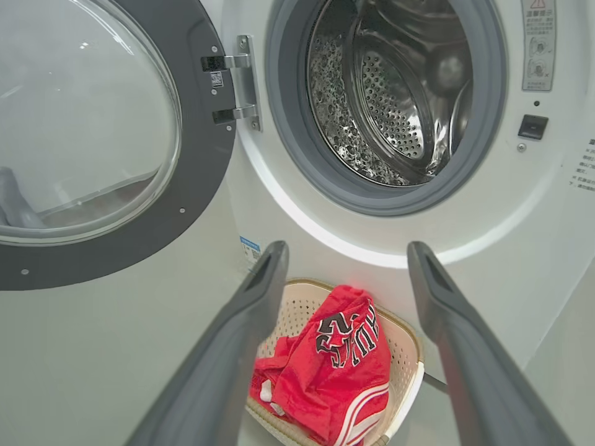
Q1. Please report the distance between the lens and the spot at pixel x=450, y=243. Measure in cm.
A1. From the viewpoint of this photo, the spot at pixel x=450, y=243 is 36.9 cm away.

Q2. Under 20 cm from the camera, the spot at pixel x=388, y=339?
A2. No

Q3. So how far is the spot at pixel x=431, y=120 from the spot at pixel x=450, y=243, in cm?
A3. The estimated distance from the spot at pixel x=450, y=243 to the spot at pixel x=431, y=120 is 39.5 cm.

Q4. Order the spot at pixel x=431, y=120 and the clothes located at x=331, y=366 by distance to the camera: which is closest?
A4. Between the spot at pixel x=431, y=120 and the clothes located at x=331, y=366, the one more in the foreground is the clothes located at x=331, y=366.

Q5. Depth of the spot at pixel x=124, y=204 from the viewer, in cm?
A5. The estimated depth of the spot at pixel x=124, y=204 from the camera is 41.0 cm.

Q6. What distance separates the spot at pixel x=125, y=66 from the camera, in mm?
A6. The z-distance from the camera to the spot at pixel x=125, y=66 is 340 mm.

